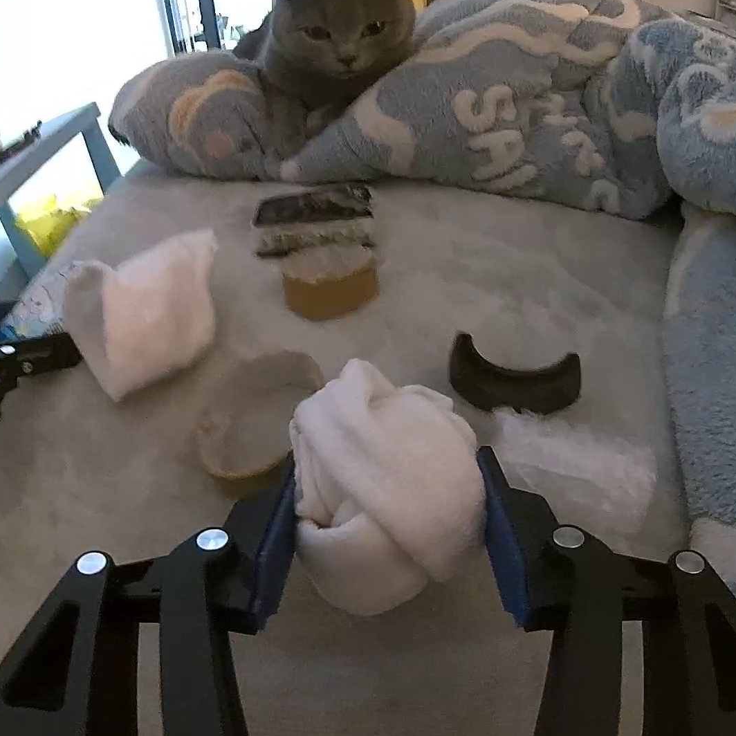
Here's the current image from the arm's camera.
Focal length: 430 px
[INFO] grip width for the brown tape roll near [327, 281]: 0.04 m
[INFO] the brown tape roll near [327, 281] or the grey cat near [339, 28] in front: the brown tape roll
